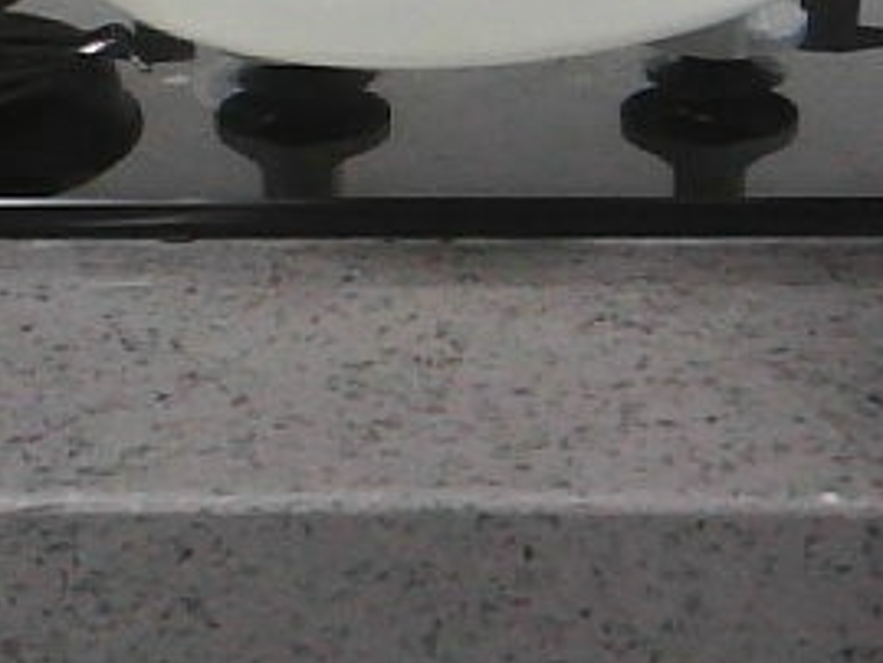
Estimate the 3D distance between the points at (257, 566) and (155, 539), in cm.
1.5
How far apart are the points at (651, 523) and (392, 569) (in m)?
0.038
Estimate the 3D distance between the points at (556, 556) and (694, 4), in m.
0.085
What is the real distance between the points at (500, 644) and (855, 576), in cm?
5.3
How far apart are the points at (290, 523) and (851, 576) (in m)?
0.082
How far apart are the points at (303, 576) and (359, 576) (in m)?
0.008
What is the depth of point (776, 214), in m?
0.310
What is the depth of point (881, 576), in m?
0.236
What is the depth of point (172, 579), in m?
0.237
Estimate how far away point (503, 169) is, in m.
0.862
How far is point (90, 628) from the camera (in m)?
0.241
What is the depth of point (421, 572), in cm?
23.7
